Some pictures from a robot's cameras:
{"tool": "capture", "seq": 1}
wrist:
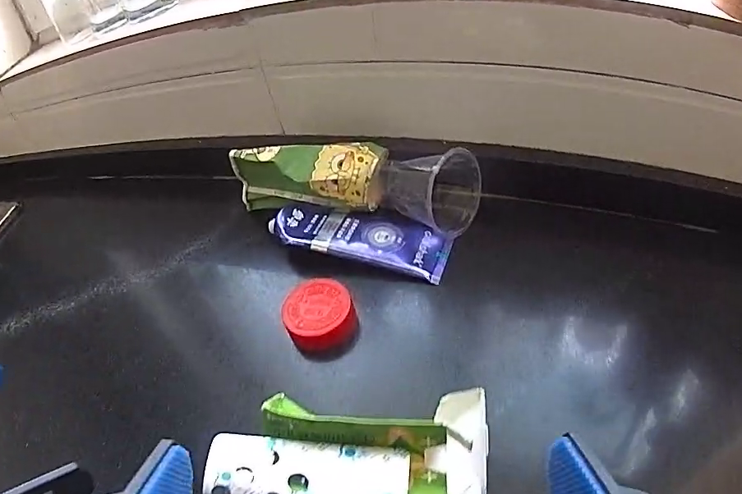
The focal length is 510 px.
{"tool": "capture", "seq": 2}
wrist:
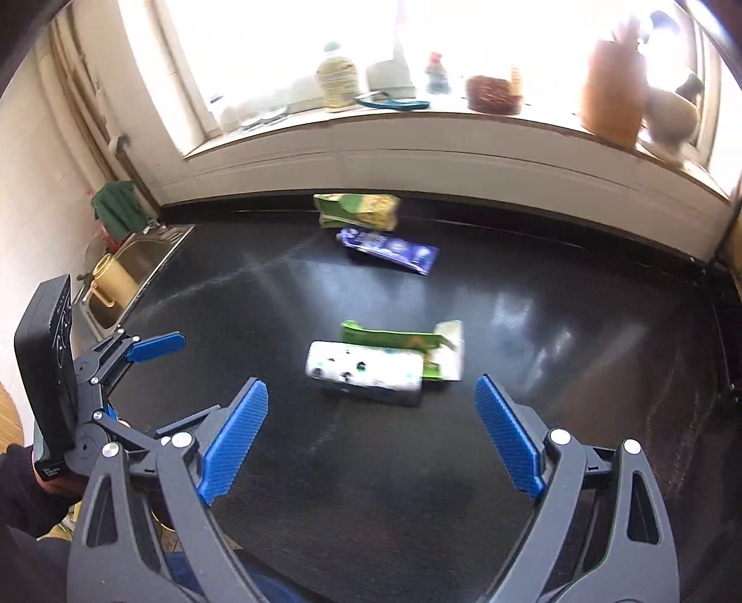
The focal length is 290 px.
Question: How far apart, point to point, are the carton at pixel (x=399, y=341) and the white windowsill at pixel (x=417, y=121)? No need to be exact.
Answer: 29 cm

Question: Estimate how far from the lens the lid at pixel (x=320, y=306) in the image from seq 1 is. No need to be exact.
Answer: 34 cm

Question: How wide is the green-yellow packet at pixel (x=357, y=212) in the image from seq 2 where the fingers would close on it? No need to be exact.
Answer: 5 cm

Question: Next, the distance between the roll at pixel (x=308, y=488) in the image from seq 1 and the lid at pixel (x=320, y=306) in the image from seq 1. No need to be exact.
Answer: 13 cm

